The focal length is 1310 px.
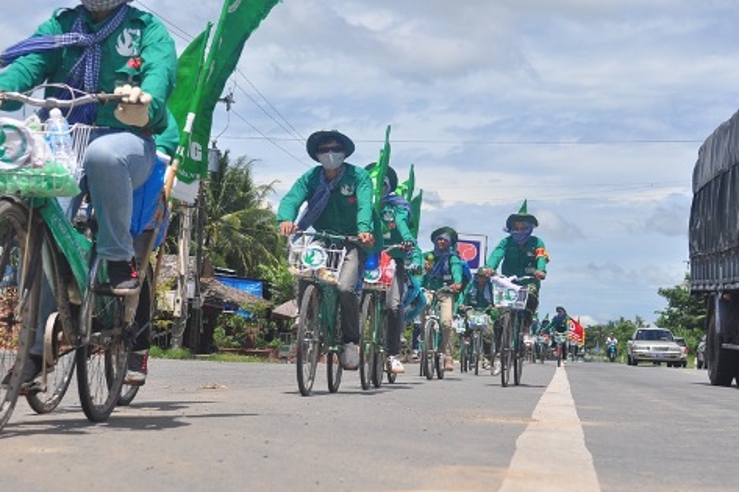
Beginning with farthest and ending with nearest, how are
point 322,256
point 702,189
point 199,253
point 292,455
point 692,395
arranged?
1. point 199,253
2. point 702,189
3. point 692,395
4. point 322,256
5. point 292,455

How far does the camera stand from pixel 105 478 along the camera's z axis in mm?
4346

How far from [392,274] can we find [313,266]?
292cm

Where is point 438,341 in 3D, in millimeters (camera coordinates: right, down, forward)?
(938, 1300, 17955)

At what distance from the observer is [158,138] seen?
7003 mm

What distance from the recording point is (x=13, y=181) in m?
5.46

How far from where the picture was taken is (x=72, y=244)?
611cm

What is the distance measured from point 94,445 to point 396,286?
8.88 metres

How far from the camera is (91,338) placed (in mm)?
6325

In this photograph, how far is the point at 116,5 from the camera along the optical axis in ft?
21.8

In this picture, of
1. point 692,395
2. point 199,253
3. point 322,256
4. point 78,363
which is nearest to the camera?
point 78,363

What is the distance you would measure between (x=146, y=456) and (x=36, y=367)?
1.27 m

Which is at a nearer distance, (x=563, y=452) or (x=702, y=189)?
(x=563, y=452)

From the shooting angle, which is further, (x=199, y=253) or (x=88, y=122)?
(x=199, y=253)

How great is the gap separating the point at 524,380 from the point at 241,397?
9.67 meters

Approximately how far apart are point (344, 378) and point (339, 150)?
4.76m

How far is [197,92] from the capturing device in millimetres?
15414

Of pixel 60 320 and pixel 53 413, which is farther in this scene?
pixel 53 413

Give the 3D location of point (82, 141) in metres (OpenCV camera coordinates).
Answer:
(-1.34, -0.49, 6.11)

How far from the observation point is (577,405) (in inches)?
433

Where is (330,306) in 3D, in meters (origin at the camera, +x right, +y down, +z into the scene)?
(-0.34, 0.52, 11.27)

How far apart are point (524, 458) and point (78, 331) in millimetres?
2171

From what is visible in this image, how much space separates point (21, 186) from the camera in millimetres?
5465
